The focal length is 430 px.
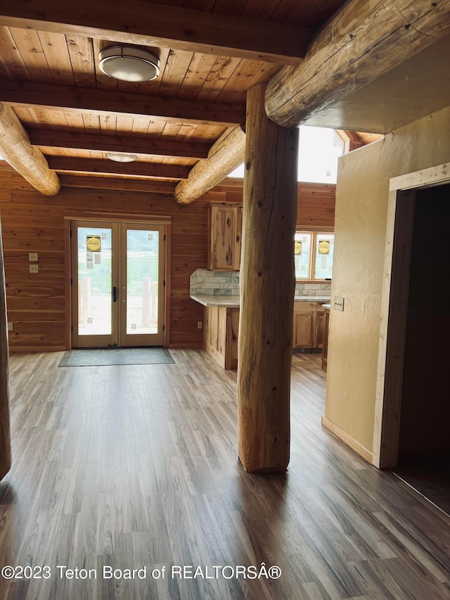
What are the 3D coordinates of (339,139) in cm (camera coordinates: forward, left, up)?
(786, -212, 295)

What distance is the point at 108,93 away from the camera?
304 centimetres

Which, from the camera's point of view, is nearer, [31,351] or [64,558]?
[64,558]

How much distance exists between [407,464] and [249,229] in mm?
2114

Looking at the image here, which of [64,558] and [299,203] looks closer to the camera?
[64,558]

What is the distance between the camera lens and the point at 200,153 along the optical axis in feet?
14.6

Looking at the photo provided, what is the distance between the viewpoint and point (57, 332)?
22.3 feet

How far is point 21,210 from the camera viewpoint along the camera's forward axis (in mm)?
6469

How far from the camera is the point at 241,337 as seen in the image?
3.02m

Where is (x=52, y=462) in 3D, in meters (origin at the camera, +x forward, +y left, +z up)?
(3.08, 1.25, -1.17)

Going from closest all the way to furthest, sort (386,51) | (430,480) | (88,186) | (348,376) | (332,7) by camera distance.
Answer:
(386,51) < (332,7) < (430,480) < (348,376) < (88,186)

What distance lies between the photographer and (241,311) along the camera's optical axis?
9.88 feet

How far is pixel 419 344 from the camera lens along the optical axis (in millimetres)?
3234

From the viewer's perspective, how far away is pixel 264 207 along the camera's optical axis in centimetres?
285

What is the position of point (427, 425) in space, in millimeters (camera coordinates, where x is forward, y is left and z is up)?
(3312, -1568, -971)

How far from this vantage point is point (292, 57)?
2.18m

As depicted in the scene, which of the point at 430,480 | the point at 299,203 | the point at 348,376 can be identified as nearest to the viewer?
the point at 430,480

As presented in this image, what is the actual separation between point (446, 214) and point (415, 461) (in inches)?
73.8

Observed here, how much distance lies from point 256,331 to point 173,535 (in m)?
1.32

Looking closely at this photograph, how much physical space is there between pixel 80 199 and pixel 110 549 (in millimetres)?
5580

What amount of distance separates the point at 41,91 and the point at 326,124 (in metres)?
2.01

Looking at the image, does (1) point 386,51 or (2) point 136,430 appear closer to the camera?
(1) point 386,51

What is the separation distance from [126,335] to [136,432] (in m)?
3.59
